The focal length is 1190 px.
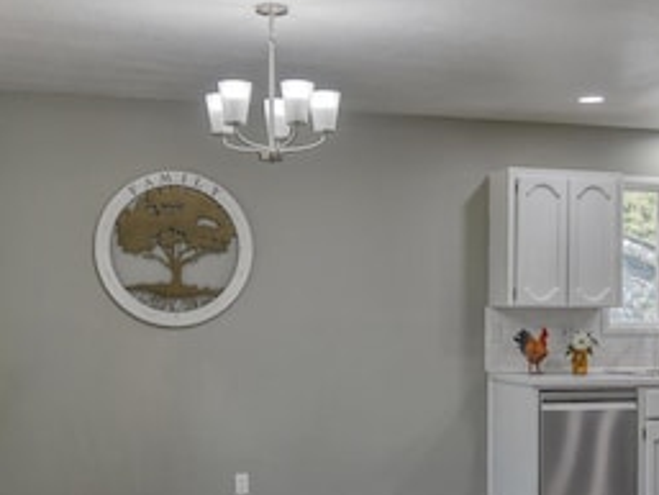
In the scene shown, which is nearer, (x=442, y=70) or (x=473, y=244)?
(x=442, y=70)

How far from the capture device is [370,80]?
5.89 m

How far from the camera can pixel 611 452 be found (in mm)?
6433

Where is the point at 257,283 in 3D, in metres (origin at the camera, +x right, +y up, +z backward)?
(-0.39, -0.20, -6.60)

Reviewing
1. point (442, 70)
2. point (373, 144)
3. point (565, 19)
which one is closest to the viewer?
point (565, 19)

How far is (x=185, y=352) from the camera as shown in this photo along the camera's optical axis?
6.49 m

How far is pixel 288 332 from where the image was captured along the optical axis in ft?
21.8

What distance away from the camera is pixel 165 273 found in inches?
255

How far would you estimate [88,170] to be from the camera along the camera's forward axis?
6412mm

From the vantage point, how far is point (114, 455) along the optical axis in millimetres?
6358

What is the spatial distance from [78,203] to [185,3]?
7.13 ft

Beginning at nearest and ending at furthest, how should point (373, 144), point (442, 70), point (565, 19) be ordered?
point (565, 19) → point (442, 70) → point (373, 144)

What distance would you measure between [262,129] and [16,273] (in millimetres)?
1541

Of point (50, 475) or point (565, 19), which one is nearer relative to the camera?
point (565, 19)

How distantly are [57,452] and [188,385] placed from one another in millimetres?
757

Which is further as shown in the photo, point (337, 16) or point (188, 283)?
point (188, 283)

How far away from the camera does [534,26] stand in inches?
186

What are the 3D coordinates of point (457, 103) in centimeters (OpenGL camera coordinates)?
(70, 78, -653)

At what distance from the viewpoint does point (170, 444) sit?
21.1ft

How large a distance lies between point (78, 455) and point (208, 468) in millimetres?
693

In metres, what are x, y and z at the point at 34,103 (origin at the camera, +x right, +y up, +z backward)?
(-1.53, 0.74, -6.38)

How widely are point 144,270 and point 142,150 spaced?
64cm

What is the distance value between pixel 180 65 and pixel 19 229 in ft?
4.53
